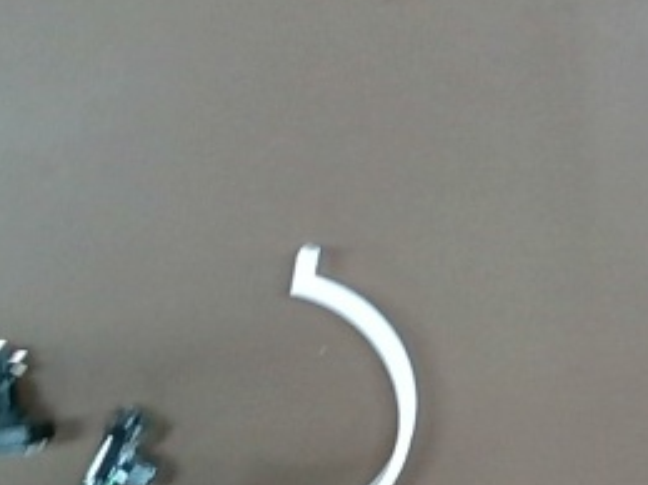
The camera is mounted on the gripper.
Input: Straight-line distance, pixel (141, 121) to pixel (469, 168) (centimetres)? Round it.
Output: 19
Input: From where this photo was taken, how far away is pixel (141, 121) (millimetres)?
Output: 587
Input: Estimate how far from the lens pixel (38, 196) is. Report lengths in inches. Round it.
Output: 24
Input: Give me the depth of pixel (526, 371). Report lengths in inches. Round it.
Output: 22
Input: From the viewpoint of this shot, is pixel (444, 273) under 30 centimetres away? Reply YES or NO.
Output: NO.
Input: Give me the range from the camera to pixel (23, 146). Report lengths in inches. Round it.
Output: 24
